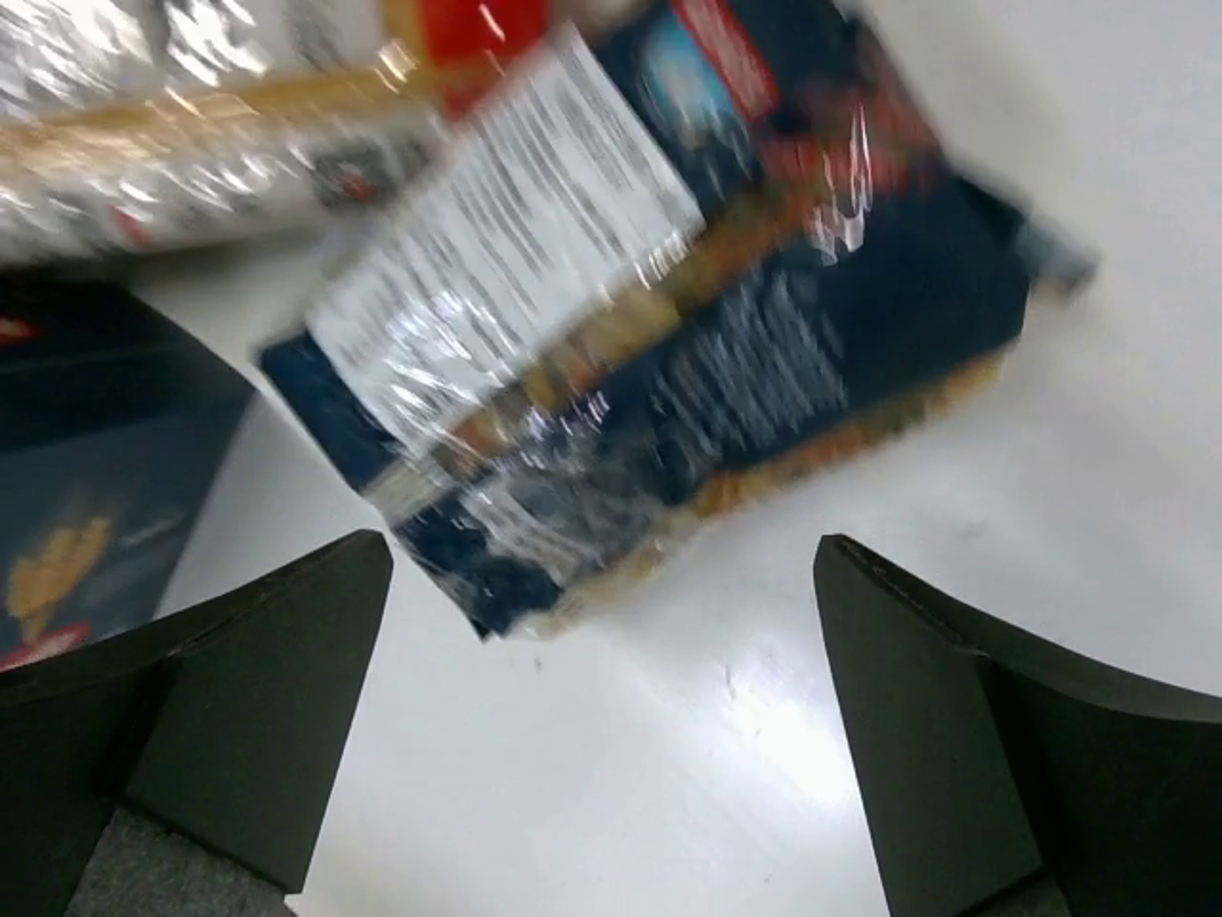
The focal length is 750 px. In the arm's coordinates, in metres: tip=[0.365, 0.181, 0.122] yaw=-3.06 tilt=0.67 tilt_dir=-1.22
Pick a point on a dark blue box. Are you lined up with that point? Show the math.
Dark blue box: at (121, 411)
Where the gripper would land if it went straight down: (647, 482)
Gap right in the picture ≈ -0.166 m
Gap up in the picture ≈ 0.013 m
Picture right, in the arm's axes = (cos(yaw), sin(yaw)) = (cos(-3.06), sin(-3.06)) = (-0.997, -0.082)
Picture up, in the arm's axes = (-sin(yaw), cos(yaw)) = (0.082, -0.997)
Move = gap right × picture right + gap up × picture up = -0.166 × (-0.997, -0.082) + 0.013 × (0.082, -0.997) = (0.167, 0.001) m
Goal = tip + move = (0.365, 0.181) + (0.167, 0.001) = (0.532, 0.182) m
Distance to move = √(0.167² + 0.001²) = 0.167 m
Lined up (within 0.02 m)? 0.167 ≥ 0.02, so no
